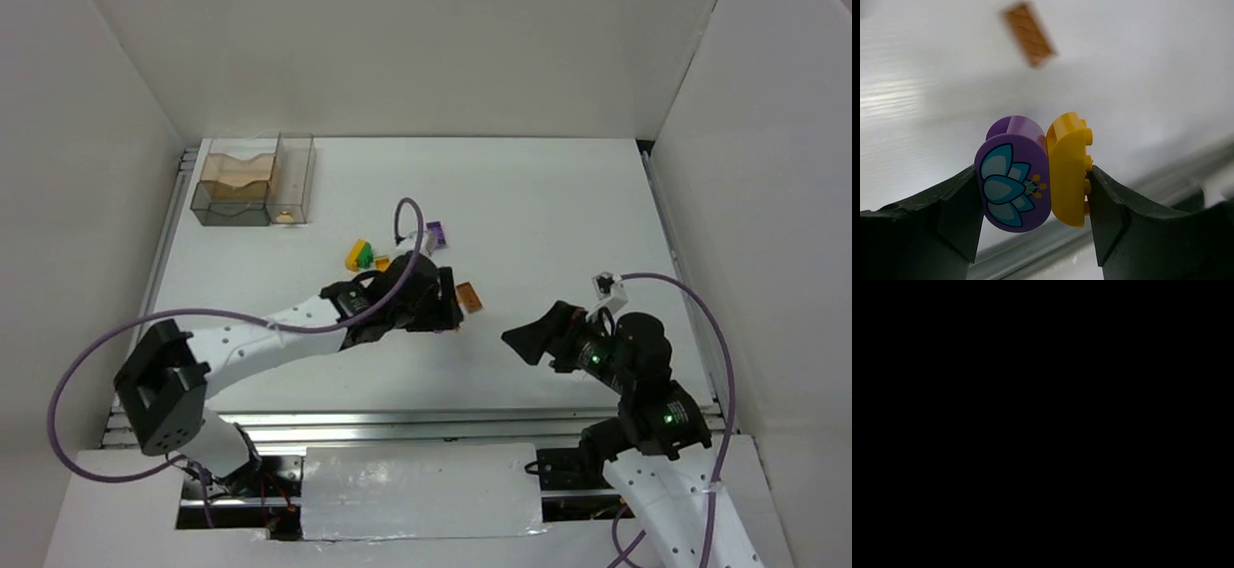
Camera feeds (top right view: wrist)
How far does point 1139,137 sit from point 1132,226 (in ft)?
1.041

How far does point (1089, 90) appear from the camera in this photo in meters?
0.306

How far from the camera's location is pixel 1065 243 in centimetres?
34.2

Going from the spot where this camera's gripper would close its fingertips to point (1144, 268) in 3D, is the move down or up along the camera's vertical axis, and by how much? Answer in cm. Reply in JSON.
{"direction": "down", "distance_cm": 2.0}

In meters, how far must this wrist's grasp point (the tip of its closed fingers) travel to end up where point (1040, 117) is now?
0.140

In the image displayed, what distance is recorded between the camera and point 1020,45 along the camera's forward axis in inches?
10.04

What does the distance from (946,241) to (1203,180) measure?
1.638 ft

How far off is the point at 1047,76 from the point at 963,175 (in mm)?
193

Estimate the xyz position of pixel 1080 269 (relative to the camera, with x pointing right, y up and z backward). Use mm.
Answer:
(51, -194, -346)

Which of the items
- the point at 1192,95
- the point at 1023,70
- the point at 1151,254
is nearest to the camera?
the point at 1151,254

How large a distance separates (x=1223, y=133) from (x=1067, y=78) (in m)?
0.383

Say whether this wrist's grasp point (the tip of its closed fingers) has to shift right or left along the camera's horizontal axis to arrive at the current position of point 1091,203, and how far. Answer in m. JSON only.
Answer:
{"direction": "right", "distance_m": 0.031}

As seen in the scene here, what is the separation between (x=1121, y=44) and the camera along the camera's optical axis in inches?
12.50

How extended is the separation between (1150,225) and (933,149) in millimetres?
229

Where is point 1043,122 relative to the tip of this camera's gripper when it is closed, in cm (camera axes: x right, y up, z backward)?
(0.2, 4.0, -13.5)

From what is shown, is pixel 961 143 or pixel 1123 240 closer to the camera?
pixel 1123 240

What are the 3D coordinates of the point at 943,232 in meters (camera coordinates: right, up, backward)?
(-0.037, -0.033, -0.082)

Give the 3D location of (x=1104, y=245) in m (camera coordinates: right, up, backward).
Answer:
(0.025, -0.045, -0.100)

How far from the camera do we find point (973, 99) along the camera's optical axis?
0.244 metres

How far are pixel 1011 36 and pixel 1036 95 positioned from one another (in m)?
0.070

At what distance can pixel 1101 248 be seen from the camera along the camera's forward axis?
0.348 ft

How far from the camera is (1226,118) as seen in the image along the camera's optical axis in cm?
45.8

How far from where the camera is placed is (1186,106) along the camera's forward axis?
1.305ft

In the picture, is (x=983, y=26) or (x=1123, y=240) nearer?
(x=1123, y=240)

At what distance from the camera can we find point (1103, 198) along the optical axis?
10.2 centimetres

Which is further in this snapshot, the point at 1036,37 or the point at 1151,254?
the point at 1036,37

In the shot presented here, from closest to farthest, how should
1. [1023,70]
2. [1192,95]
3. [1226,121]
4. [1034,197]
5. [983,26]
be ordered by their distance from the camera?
[1034,197], [983,26], [1023,70], [1192,95], [1226,121]
